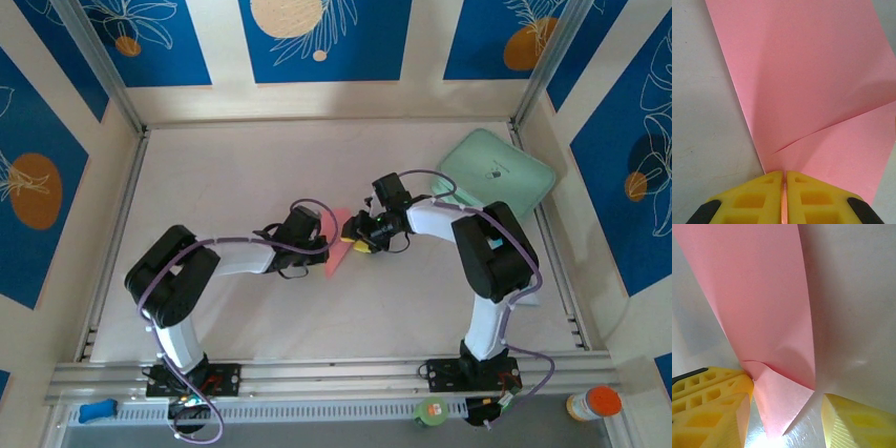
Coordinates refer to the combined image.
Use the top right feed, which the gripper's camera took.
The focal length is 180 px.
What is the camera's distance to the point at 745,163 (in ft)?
0.29

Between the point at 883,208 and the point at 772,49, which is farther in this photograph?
the point at 883,208

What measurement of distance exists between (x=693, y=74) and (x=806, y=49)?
60 millimetres

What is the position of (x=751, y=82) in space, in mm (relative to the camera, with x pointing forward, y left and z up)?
(89, 16, 14)

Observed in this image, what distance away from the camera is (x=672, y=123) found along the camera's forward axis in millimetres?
76

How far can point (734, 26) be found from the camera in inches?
3.39

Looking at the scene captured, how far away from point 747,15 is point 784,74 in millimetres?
34

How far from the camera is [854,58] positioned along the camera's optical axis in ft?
0.39

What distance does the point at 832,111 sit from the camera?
0.359 ft

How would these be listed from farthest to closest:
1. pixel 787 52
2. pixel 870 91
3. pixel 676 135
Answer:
pixel 870 91 → pixel 787 52 → pixel 676 135

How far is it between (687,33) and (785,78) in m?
0.05

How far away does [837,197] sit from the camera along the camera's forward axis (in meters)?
0.07

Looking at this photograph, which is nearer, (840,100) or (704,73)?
(704,73)

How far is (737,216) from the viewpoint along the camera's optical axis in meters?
0.06

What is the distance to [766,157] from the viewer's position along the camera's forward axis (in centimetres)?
9.2

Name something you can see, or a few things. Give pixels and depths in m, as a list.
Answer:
- paper (817,79): 0.105 m

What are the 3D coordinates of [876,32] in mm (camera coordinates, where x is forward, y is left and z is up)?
(126, -63, 54)
